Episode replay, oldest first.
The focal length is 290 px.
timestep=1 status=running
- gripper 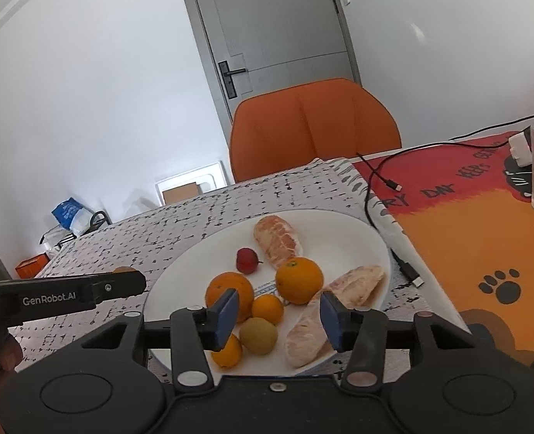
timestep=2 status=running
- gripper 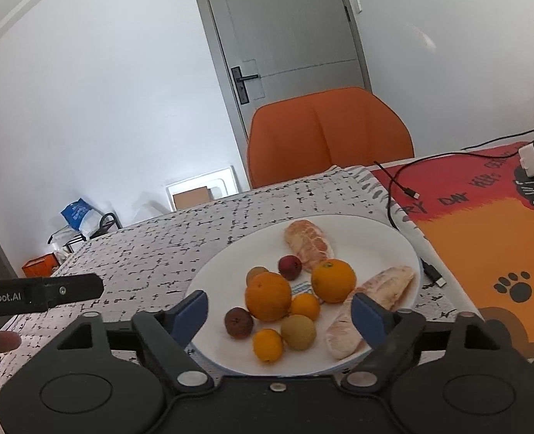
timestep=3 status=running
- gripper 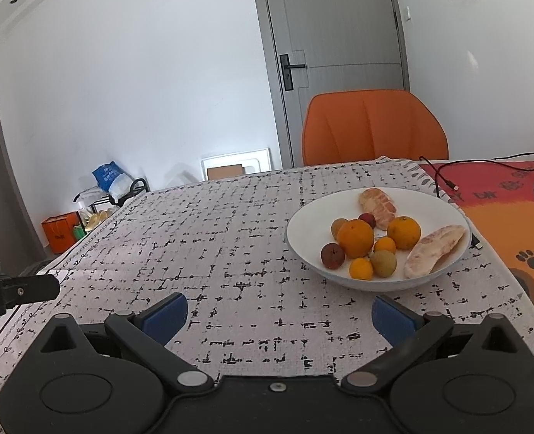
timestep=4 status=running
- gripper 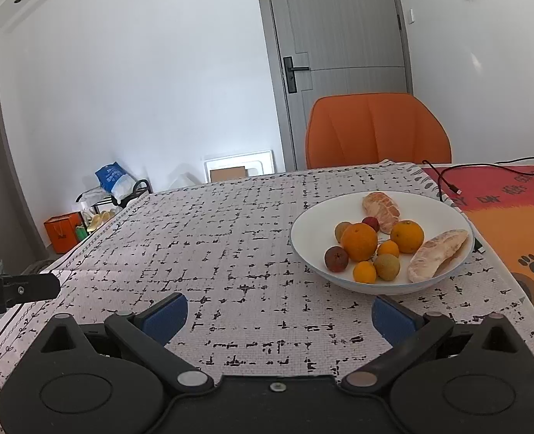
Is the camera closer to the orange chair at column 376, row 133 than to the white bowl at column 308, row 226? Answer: No
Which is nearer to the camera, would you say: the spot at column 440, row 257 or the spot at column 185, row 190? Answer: The spot at column 440, row 257
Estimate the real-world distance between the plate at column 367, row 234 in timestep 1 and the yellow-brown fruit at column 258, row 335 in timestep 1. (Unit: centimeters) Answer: Around 12.2 cm
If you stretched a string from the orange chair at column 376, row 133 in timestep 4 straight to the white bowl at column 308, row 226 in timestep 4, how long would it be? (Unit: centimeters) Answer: Around 65.6 cm
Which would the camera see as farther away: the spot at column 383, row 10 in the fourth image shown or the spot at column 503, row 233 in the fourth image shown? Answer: The spot at column 383, row 10 in the fourth image shown
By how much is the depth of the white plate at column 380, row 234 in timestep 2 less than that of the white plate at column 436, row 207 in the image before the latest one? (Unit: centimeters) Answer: 5.3 cm
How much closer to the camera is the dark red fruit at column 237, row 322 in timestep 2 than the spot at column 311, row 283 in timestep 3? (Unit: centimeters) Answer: 6.2 cm
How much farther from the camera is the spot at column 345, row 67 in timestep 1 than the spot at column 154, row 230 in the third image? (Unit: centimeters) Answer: 107.0 cm
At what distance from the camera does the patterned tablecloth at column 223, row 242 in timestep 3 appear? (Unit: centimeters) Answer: Around 39.5 cm
